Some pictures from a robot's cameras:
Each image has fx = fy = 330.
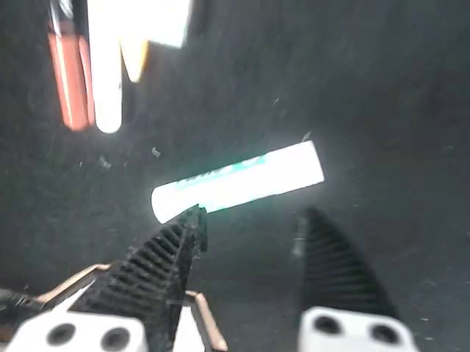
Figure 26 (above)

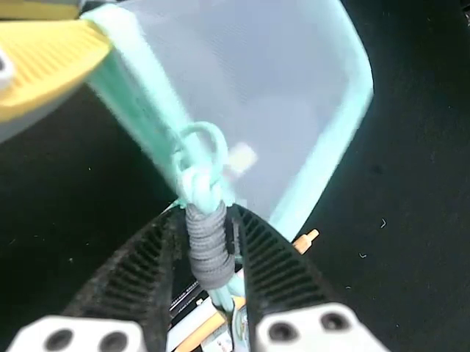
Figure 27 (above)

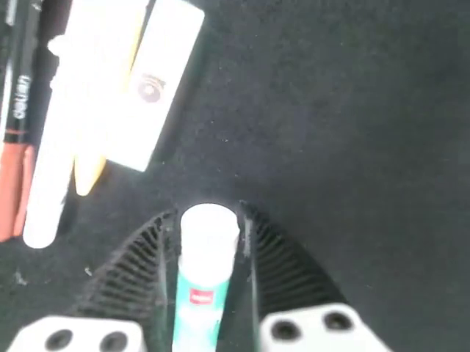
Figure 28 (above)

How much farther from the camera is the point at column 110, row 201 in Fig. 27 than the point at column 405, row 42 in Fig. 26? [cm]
10
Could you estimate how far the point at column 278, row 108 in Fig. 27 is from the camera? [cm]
27
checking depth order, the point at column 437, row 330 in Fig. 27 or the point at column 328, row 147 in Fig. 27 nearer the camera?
point at column 328, row 147 in Fig. 27
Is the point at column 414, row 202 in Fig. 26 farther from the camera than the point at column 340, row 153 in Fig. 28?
yes
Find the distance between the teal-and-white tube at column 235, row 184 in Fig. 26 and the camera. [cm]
17
